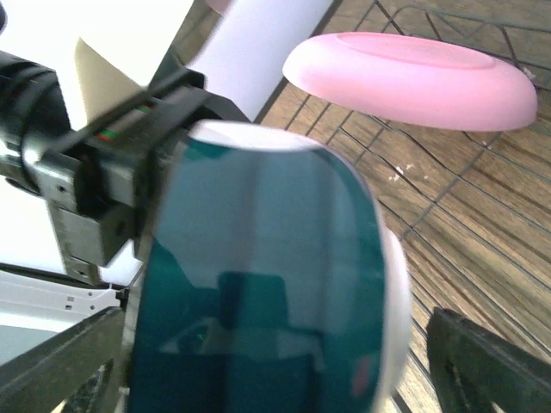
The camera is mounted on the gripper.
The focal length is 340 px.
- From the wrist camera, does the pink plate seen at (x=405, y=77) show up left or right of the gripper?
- right
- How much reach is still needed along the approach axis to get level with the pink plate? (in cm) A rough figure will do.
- 15 centimeters
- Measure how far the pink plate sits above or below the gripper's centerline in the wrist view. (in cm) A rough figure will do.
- 6 centimeters up
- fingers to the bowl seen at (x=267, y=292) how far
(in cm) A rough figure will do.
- 3 centimeters
